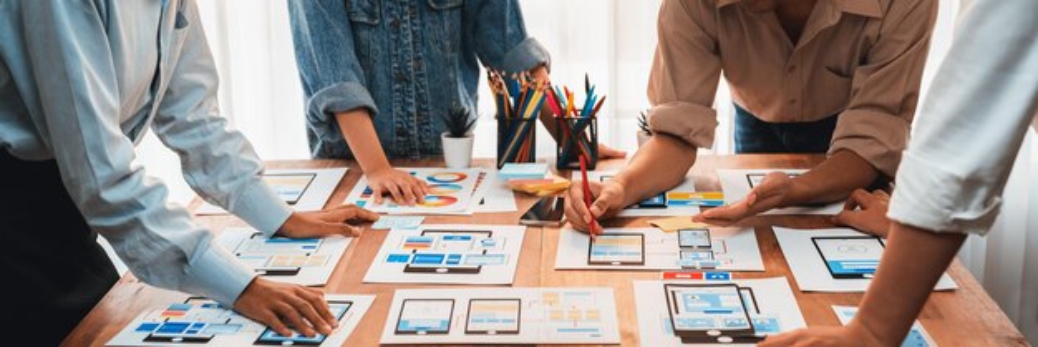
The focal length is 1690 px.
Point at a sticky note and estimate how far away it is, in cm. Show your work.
Location: (677, 224)
Edge pixels: (649, 223), (708, 224)
Size in the image = √((708 - 649)² + (224 - 223)²) = 59 px
Physical size ≈ 8.9 cm
Depth = focal length × physical size / size in the image = 1690 × 8.9 / 59 = 254.9 cm
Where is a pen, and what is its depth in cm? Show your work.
Location: (587, 196)
Edge pixels: (581, 155), (592, 238)
Size in the image = √((592 - 581)² + (238 - 155)²) = 84 px
Physical size ≈ 12.3 cm
Depth = focal length × physical size / size in the image = 1690 × 12.3 / 84 = 247.5 cm
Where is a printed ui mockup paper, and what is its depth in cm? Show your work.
Location: (660, 249)
Edge pixels: (559, 249), (760, 249)
Size in the image = 760 - 559 = 201 px
Physical size ≈ 28.6 cm
Depth = focal length × physical size / size in the image = 1690 × 28.6 / 201 = 240.5 cm
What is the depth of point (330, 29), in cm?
283.3
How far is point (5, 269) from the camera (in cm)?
234.0
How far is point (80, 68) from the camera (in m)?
2.087
